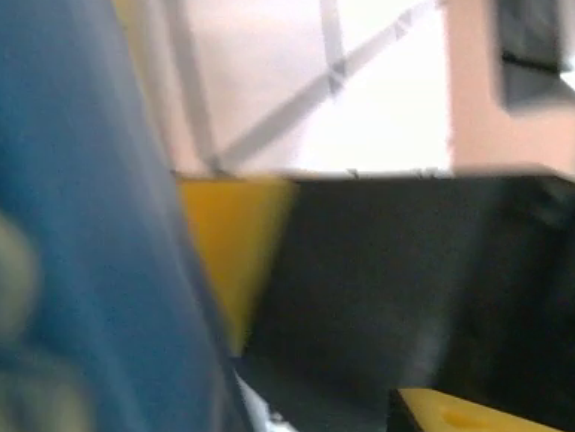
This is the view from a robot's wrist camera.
If the black book at pixel x=391, y=304 should be pushed away from the yellow book at pixel x=234, y=245, do the fingers go on its left or right side in the camera image?
(A) left
(B) right
(A)
If a crop mistakenly cut the black book at pixel x=391, y=304 out of the photo, which half was kept, right or left?
(A) right
(B) left
(B)
